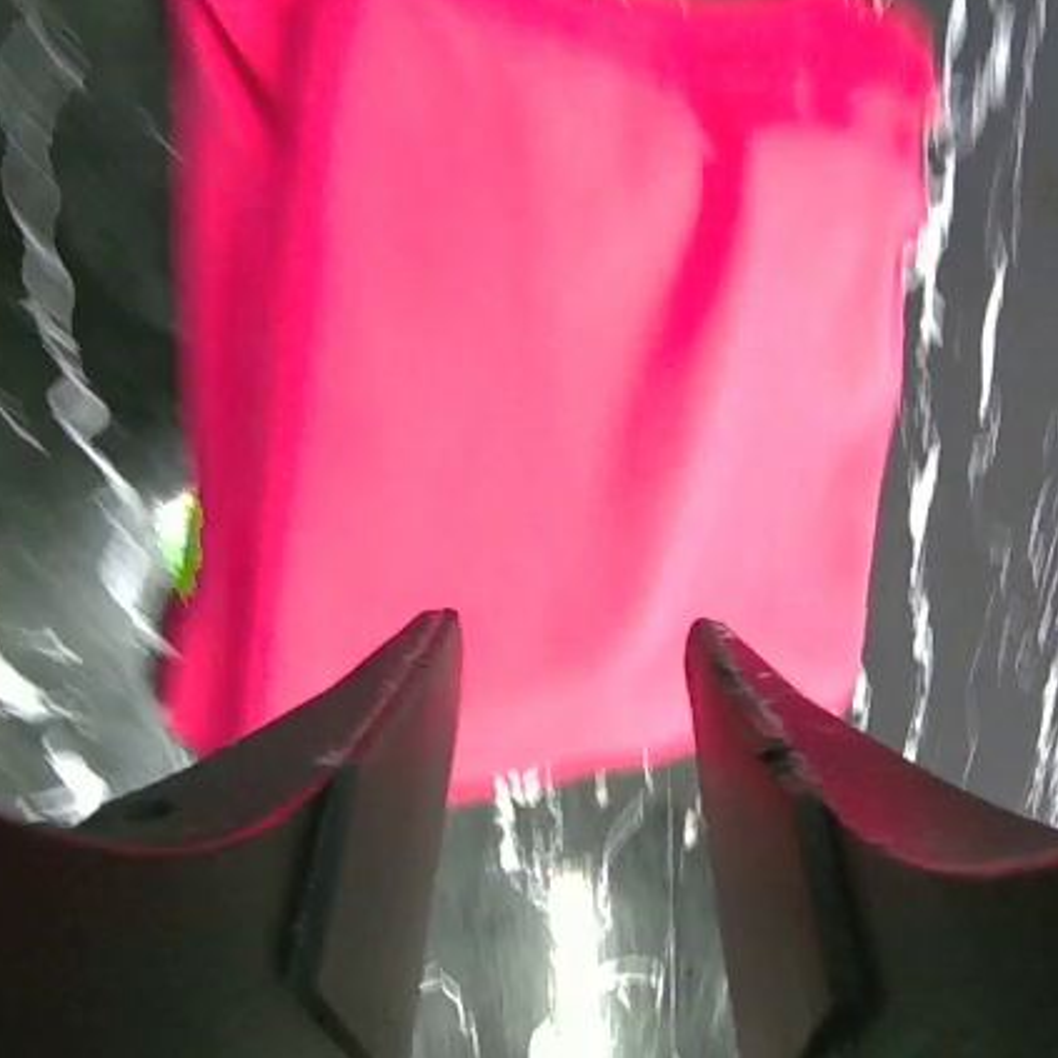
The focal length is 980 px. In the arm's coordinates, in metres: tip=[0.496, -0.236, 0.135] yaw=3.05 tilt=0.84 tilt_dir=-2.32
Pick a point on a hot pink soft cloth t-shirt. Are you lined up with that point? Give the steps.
Hot pink soft cloth t-shirt: pixel (546, 233)
Going straight down, the gripper lands at: (371, 531)
Gap right in the image ~ 0.046 m
Gap up in the image ~ 0.065 m
Image right, in the arm's axes = (cos(yaw), sin(yaw)) = (cos(3.05), sin(3.05)) = (-0.996, 0.091)
Image up, in the arm's axes = (-sin(yaw), cos(yaw)) = (-0.091, -0.996)
Move = gap right * image right + gap up * image up = 0.046 * (-0.996, 0.091) + 0.065 * (-0.091, -0.996) = (-0.052, -0.061) m
Target = tip + move = (0.496, -0.236) + (-0.052, -0.061) = (0.444, -0.297) m
Distance to move = sqrt((-0.052)**2 + (-0.061)**2) = 0.080 m
Lined up (within 0.02 m)? 0.080 >= 0.02, so no
